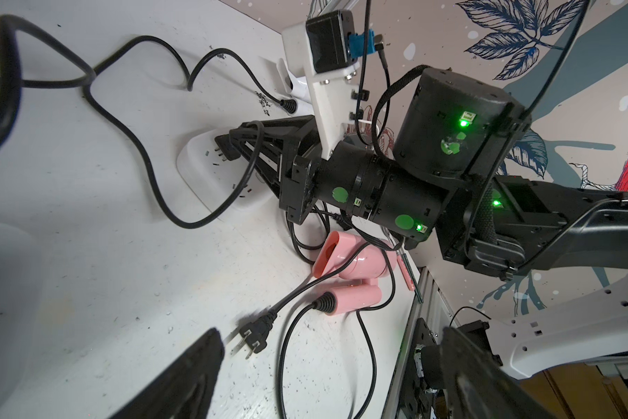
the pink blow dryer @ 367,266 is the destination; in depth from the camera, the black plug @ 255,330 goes farther
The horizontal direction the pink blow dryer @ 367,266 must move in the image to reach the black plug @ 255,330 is left.
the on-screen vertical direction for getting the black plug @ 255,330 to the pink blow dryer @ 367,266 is up
